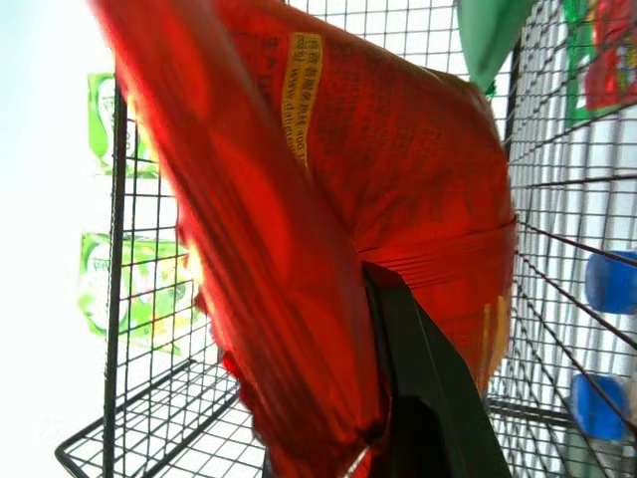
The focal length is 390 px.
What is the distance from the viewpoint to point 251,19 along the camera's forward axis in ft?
0.247

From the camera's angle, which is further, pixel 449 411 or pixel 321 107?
pixel 321 107

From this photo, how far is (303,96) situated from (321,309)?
0.153 feet

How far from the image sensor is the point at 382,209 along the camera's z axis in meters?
0.108

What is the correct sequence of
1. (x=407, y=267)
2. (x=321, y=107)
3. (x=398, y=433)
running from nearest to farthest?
(x=398, y=433), (x=321, y=107), (x=407, y=267)

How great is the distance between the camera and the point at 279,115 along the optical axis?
0.082 m

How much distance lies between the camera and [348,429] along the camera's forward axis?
2.57 inches

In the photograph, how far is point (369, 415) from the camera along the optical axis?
65 mm

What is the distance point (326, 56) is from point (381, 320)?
5.6cm

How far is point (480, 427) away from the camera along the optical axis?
6.2 cm

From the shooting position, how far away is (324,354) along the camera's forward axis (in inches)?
2.49

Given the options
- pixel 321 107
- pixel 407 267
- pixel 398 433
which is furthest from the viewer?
pixel 407 267

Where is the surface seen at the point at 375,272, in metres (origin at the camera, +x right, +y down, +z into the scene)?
(0.012, 0.007, 0.088)

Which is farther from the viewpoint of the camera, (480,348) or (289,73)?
(480,348)

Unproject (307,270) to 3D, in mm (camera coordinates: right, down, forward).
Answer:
(-2, 5, 63)

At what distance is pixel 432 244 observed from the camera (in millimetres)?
114

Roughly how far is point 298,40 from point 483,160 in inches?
2.71

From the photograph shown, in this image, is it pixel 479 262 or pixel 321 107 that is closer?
pixel 321 107

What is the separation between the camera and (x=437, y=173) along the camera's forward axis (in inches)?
4.42

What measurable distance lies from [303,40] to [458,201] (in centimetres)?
6.4

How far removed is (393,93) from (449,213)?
4.0 centimetres

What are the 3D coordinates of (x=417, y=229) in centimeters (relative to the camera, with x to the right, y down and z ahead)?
(2.8, -0.3, 11.3)
